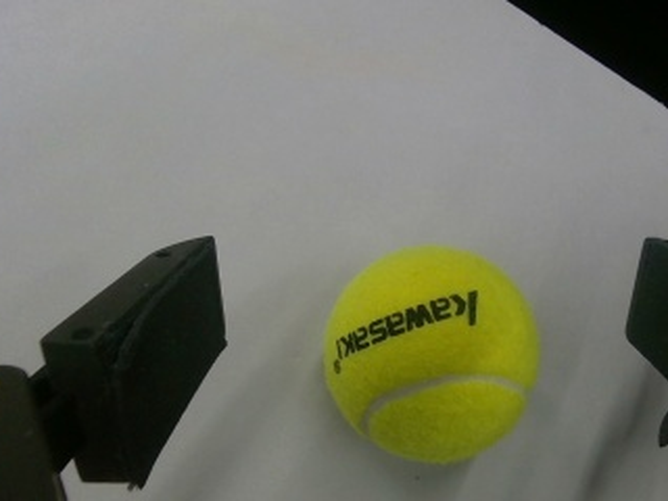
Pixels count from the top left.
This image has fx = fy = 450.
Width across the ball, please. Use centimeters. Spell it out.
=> six centimetres
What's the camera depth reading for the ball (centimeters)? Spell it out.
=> eleven centimetres
